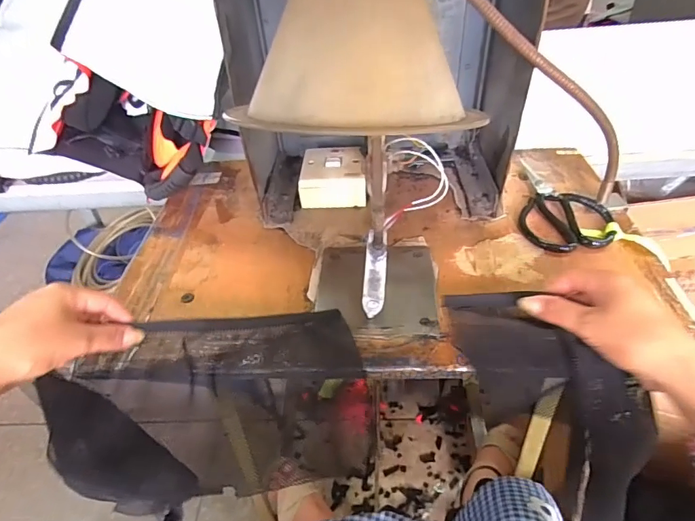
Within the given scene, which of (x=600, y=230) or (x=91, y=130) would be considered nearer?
(x=600, y=230)

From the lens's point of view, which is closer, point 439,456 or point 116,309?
point 116,309

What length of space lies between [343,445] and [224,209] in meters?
0.742

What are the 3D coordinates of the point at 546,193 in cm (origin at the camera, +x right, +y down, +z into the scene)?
(25.8, -8.6, 57.3)

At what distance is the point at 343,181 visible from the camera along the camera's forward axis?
1.886 ft

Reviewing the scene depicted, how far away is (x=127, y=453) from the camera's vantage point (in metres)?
0.463

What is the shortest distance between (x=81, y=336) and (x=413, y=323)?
0.963 ft

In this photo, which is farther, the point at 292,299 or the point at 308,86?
the point at 292,299

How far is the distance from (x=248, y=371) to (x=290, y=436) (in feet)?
2.162

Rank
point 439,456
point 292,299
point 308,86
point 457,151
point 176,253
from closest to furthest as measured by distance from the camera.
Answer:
point 308,86, point 292,299, point 176,253, point 457,151, point 439,456

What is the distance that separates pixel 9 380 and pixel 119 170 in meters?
0.426

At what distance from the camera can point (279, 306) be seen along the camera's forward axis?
47.2 cm

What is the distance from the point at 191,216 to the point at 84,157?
0.203 metres

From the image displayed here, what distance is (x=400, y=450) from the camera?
1107 mm

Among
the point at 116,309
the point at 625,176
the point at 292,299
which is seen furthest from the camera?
the point at 625,176

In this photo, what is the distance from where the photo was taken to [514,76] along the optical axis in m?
0.493

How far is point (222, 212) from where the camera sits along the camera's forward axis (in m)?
0.608

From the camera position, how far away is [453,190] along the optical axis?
1.969 feet

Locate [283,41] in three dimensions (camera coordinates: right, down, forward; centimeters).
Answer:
(-5.0, -17.1, 34.5)

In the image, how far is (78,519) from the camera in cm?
102.4

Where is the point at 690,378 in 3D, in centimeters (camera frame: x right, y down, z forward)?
(23.0, 7.9, 29.8)

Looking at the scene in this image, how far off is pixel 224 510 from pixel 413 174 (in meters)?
0.888

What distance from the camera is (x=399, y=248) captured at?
1.720 feet
